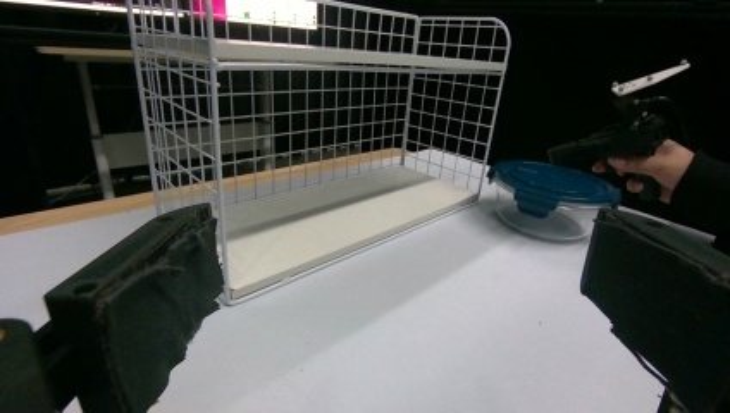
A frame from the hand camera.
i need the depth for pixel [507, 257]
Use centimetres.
Somewhere near 42.2 centimetres.

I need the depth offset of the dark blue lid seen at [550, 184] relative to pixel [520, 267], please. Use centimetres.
Roughly 7.4 centimetres farther from the camera.

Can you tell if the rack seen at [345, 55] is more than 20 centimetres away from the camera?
Yep

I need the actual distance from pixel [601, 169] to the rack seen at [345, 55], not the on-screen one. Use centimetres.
I'd say 44.4 centimetres.

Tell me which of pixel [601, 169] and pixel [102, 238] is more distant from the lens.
I'd go with pixel [601, 169].

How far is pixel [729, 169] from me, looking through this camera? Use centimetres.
45.1 centimetres, roughly.

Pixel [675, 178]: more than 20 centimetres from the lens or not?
Yep

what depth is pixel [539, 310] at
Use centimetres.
Its depth is about 33.6 centimetres.

